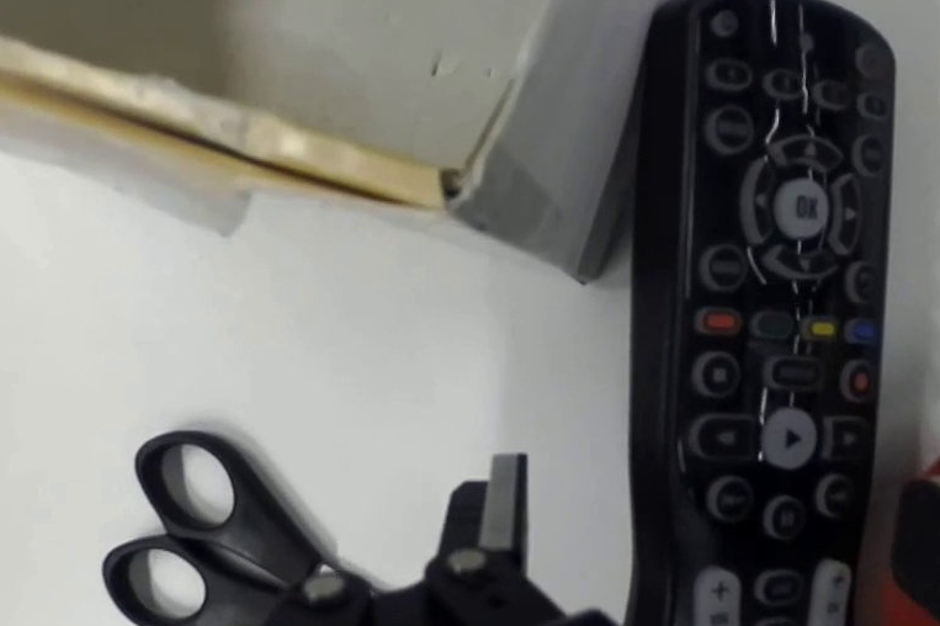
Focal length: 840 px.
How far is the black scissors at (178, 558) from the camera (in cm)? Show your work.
Actual span ≈ 5.1 cm
Edge pixels: (124, 613), (263, 476)
Span in the image = √((263 - 124)² + (613 - 476)²) = 195 px
Depth = focal length · actual span / span in the image = 840 · 5.1 / 195 = 22.0 cm
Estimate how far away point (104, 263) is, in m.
0.22
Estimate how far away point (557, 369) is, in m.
0.19
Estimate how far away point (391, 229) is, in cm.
20.1
